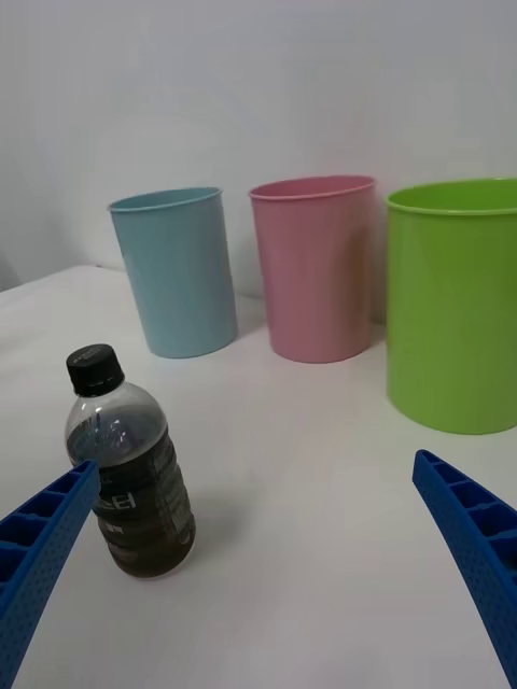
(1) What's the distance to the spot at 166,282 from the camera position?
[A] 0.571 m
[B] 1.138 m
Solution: A
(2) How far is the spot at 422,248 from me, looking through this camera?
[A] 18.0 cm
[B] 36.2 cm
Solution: B
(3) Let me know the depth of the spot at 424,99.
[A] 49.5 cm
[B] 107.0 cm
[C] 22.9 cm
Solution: A
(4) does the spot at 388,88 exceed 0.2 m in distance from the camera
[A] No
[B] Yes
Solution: B
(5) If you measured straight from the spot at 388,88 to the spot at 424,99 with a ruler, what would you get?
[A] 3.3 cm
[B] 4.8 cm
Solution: B
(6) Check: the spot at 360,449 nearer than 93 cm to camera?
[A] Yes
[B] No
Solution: A
